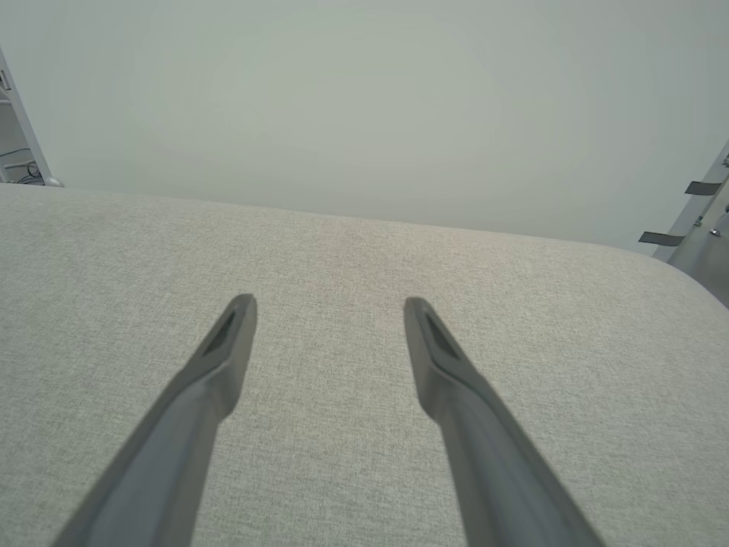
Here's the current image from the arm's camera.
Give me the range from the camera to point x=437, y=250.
41.4 cm

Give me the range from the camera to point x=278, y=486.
19.8 cm

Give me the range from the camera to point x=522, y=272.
39.5 cm

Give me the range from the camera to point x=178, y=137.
62.9 cm

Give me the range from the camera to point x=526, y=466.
6.7 cm

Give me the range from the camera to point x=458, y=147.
60.1 cm

